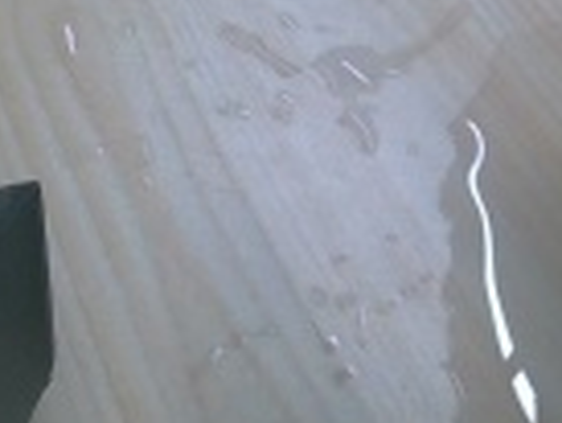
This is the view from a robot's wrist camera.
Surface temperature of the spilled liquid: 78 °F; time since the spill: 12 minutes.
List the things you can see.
I can see a wood-grain surface, puddles and drops of clear liquid, bright light reflections, and a dark shape at the left edge.
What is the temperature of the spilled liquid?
The spilled liquid is at 78 °F.
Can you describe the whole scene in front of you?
I see a pale surface with a wood-grain look, wet with clear liquid in puddles, smears and small drops. A larger wet area on the right has a bright, wavy reflection of light along it. A dark shape juts in at the left edge, probably part of my gripper.
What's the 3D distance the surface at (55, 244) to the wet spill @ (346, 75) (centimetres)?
approx. 5.8 cm
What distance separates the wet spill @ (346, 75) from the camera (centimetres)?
approx. 15.9 cm
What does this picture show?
It shows a close view of a light wood-grain surface with clear liquid spilled across it.
